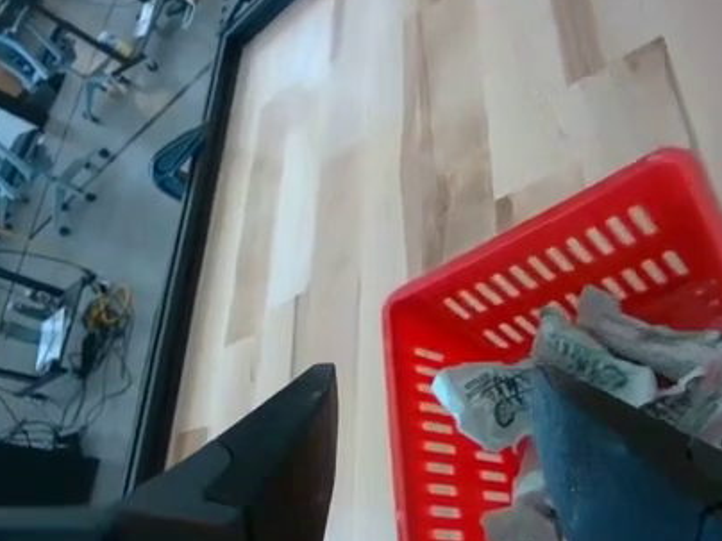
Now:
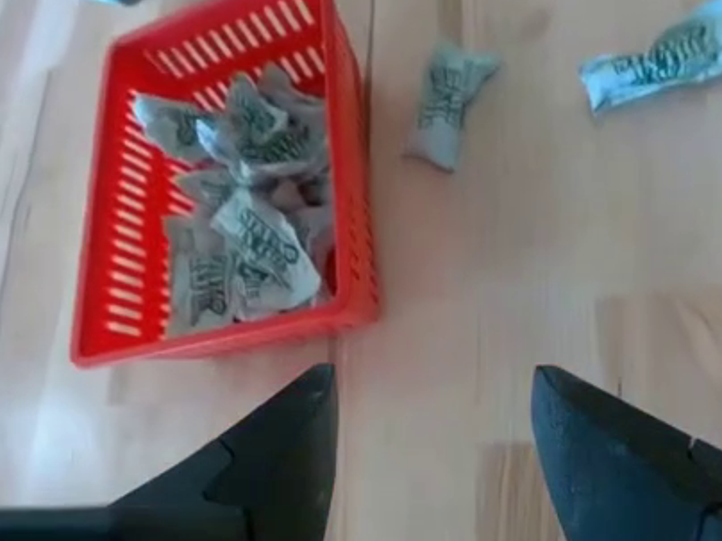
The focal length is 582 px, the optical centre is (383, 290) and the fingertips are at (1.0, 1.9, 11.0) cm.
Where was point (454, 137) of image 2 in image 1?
out of view
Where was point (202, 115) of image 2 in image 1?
[514, 373]
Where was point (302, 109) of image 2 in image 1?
[658, 351]
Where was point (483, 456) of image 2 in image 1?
out of view
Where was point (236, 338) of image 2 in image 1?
out of view
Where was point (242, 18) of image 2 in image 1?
[555, 245]
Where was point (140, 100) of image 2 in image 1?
[441, 379]
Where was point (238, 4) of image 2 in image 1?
[551, 231]
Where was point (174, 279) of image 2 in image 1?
out of view
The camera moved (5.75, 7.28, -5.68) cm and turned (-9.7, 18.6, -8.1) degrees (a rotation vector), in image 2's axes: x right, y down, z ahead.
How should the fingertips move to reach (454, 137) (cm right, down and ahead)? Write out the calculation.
In image 1: out of view, so can't triangulate
Depth by eye ≈ 23.7 cm
Right of the camera = (x − centre x) × depth ÷ focal length = (454 − 383) × 23.7 ÷ 582 = 2.9 cm
Down from the camera = (y − centre y) × depth ÷ focal length = (137 − 290) × 23.7 ÷ 582 = -6.2 cm
Offset = (right, down, depth) − fingertips = (2.9, -6.2, 23.7) − (1.0, 1.9, 11.0) = (1.9, -8.1, 12.7) cm
Would closing now pinch that exact spot? no
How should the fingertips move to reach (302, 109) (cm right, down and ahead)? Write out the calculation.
In image 1: (658, 351)
Lens distortion: small
With the camera's turn undone = (658, 351) rotated by (9.7, -18.6, 8.1) degrees = (447, 273)
Shift in y = 273 − 109 = 164 px
Pixels from centre = 273 − 290 = -17 px
Depth = (focal length × move down − pixels from centre × move ahead) ÷ shift = (582 × 7.28 − (-17) × (-5.68)) ÷ 164 = (4236.96 − 96.56) ÷ 164 = 4140.4 ÷ 164 = 25.2 cm
Right of the camera = (x − centre x) × depth ÷ focal length = (302 − 383) × 25.2 ÷ 582 = -3.5 cm
Down from the camera = (y − centre y) × depth ÷ focal length = (109 − 290) × 25.2 ÷ 582 = -7.8 cm
Offset = (right, down, depth) − fingertips = (-3.5, -7.8, 25.2) − (1.0, 1.9, 11.0) = (-4.5, -9.7, 14.2) cm
Would closing now pinch that exact spot? no
